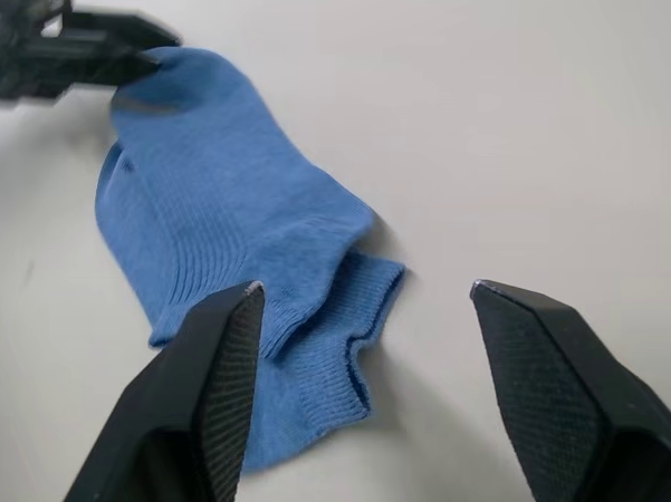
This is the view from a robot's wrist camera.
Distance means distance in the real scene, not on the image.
* **dist pixel (x=305, y=407) to pixel (x=483, y=297):** 3 inches
* **pixel (x=370, y=322) to pixel (x=163, y=359) depth separation:** 3 inches
* **pixel (x=38, y=12)/pixel (x=238, y=396) closer to camera:** pixel (x=238, y=396)
* **nearer item, pixel (x=441, y=422) vs pixel (x=483, y=297):** pixel (x=483, y=297)
